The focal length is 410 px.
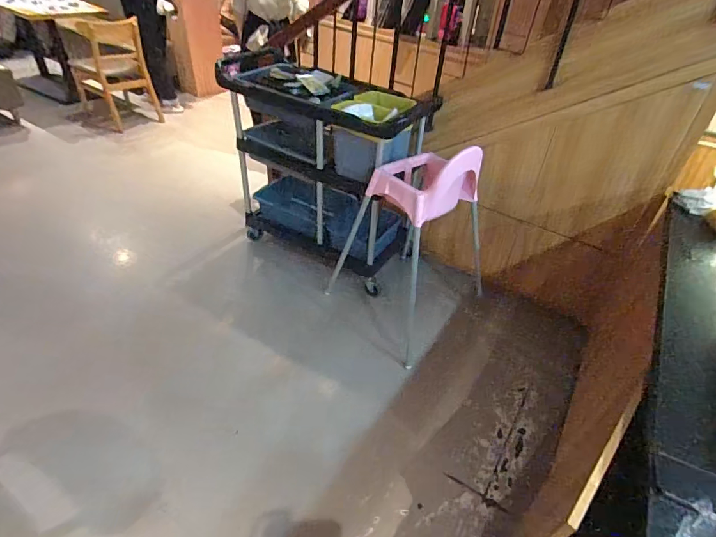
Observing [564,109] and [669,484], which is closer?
[669,484]

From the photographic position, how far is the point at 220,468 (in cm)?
150.0

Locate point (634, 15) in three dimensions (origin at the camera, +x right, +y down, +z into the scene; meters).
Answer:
(0.995, -0.910, 1.405)

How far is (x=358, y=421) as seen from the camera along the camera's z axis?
1.581 meters

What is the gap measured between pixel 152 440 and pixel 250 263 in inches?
43.92

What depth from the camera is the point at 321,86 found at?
2.024 m

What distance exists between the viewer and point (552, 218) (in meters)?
1.924

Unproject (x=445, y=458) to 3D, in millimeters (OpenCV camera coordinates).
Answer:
(333, 714, 1536)

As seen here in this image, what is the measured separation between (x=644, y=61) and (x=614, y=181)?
473 mm

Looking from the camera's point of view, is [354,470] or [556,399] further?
[556,399]

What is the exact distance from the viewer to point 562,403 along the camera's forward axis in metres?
1.692

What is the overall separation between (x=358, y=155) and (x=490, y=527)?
1.595m

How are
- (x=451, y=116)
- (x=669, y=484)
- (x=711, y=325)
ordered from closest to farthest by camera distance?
(x=669, y=484) → (x=711, y=325) → (x=451, y=116)

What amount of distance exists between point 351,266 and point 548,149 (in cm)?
108.6

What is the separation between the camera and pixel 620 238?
1800mm

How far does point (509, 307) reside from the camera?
2.132 meters

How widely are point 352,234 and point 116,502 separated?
1.360 meters

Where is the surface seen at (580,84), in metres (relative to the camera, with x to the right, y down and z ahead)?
(0.903, -0.747, 1.608)

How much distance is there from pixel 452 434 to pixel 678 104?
151.6cm

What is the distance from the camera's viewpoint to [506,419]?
170.1 cm

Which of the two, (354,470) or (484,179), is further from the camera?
(484,179)

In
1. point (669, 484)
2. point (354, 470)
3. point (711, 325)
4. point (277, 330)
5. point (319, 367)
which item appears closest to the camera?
point (669, 484)

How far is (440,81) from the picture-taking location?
6.390 feet
